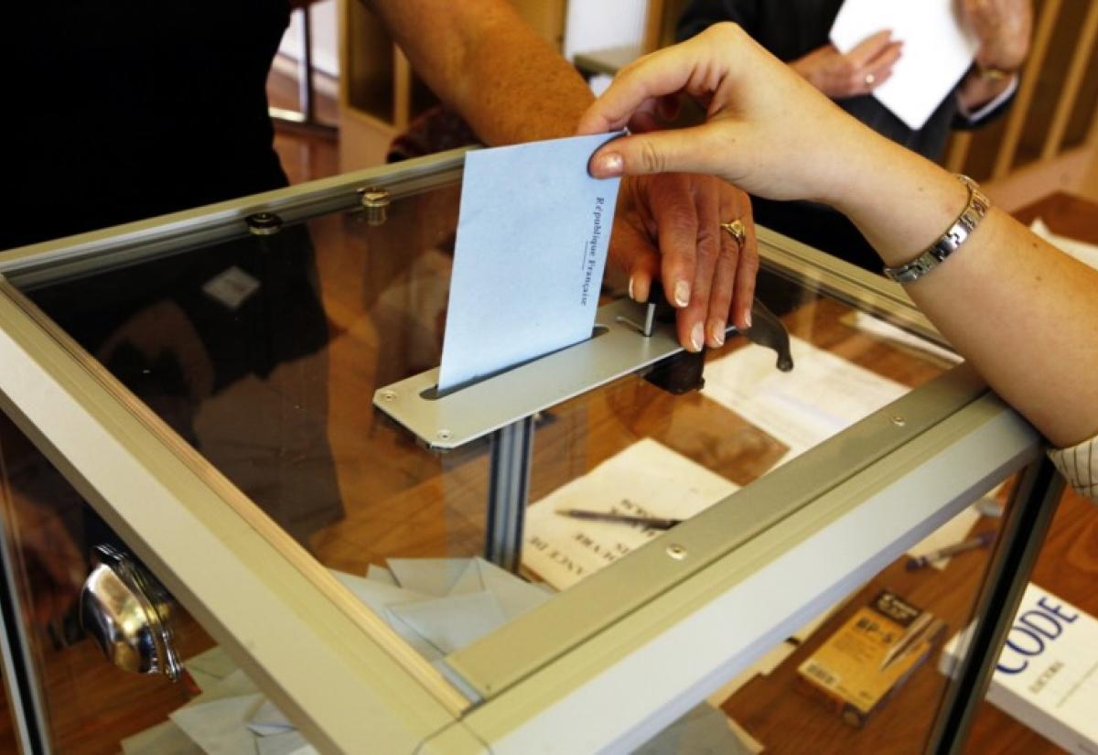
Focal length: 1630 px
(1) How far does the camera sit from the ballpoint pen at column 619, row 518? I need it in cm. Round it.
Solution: 137 cm
